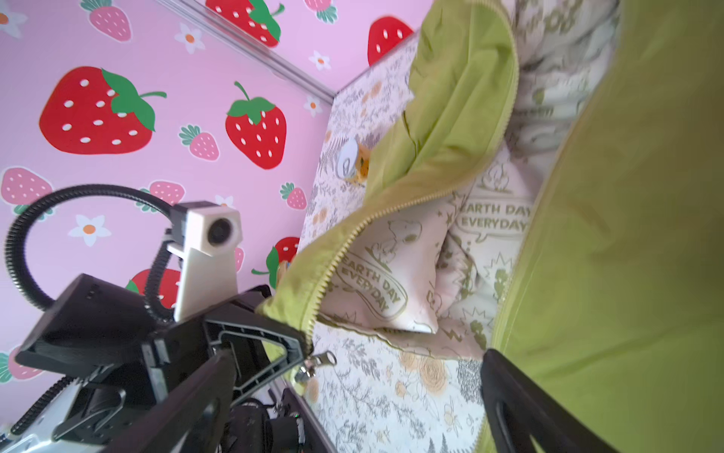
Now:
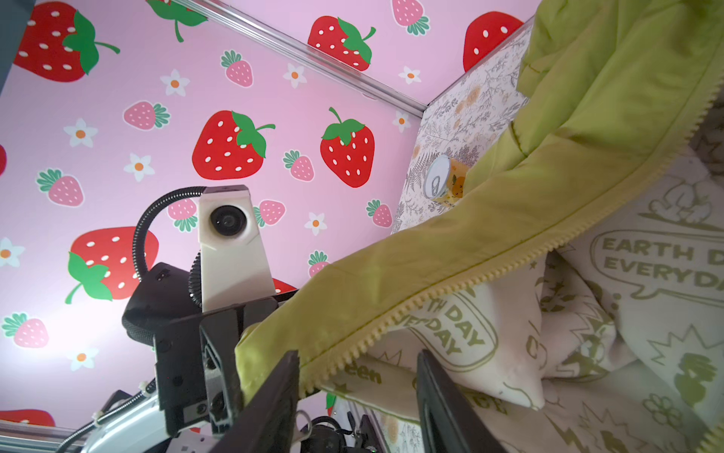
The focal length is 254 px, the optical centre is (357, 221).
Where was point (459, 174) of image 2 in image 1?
[365, 157]
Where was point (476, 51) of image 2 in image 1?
[378, 49]
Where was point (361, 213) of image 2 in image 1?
[275, 196]
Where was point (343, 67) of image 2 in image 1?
[249, 39]
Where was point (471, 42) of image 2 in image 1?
[374, 40]
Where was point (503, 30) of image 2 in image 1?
[399, 34]
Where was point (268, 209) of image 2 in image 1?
[162, 192]
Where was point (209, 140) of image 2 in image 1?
[68, 103]
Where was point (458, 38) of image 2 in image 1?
[363, 33]
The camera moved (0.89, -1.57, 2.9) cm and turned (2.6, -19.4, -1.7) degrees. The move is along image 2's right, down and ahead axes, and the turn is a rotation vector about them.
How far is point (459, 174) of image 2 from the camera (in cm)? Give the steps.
In image 1: (365, 157)
Lens distortion: small
Corrected for the turn = (365, 157) rotated by (-2.6, 19.4, 1.7) degrees = (457, 167)
Disparity in y = 167 − 174 = -7 px, too small to triangulate
Depth by eye ≈ 40.8 cm
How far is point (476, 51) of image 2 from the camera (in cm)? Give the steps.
In image 1: (378, 49)
Lens distortion: small, but non-square pixels can throw off triangulation
Depth by eye ≈ 54.4 cm
